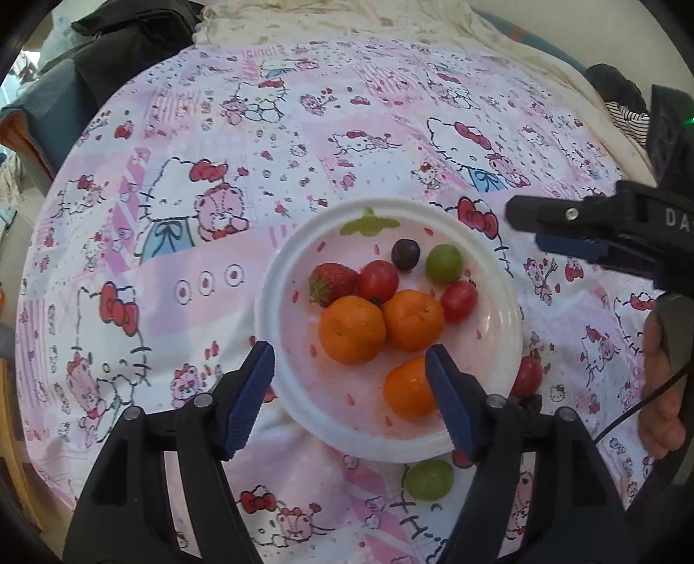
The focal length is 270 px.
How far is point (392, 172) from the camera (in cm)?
24.4
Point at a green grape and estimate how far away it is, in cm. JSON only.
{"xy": [443, 263], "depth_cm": 19.7}
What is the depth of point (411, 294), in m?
0.17
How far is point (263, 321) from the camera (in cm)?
16.1
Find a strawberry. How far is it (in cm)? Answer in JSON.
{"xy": [332, 282], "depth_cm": 17.4}
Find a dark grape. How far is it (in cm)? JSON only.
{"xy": [406, 254], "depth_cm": 20.6}
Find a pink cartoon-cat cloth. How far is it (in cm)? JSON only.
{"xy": [174, 217], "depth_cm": 18.3}
